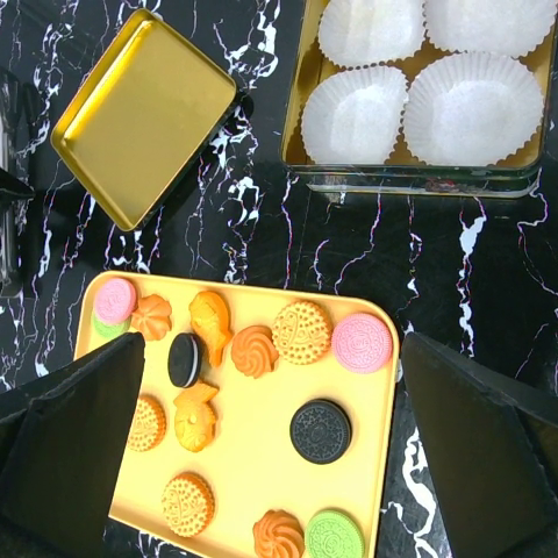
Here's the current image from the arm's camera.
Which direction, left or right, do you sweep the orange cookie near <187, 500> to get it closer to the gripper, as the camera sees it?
right

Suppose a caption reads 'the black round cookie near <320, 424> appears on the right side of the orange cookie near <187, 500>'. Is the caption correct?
yes

